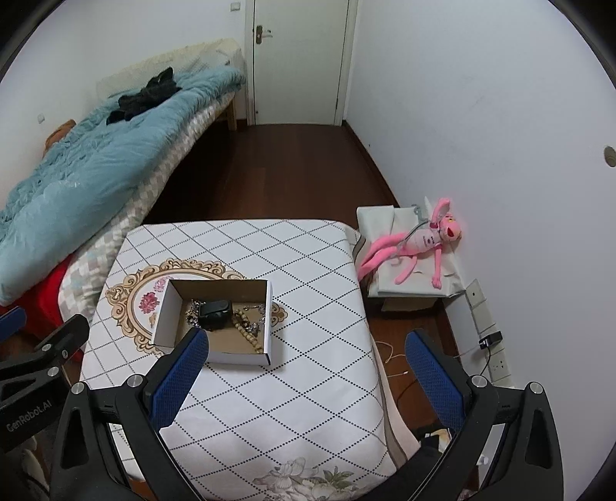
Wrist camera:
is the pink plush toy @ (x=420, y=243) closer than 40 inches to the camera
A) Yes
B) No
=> A) Yes
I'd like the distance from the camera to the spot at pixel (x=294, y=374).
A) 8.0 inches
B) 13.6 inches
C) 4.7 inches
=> B) 13.6 inches
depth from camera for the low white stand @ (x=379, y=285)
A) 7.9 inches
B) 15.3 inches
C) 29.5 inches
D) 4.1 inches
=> C) 29.5 inches
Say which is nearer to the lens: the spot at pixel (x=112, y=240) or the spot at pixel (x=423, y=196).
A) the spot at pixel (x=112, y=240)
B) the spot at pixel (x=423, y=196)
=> A) the spot at pixel (x=112, y=240)
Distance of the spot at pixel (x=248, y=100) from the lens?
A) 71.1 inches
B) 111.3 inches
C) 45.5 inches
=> A) 71.1 inches
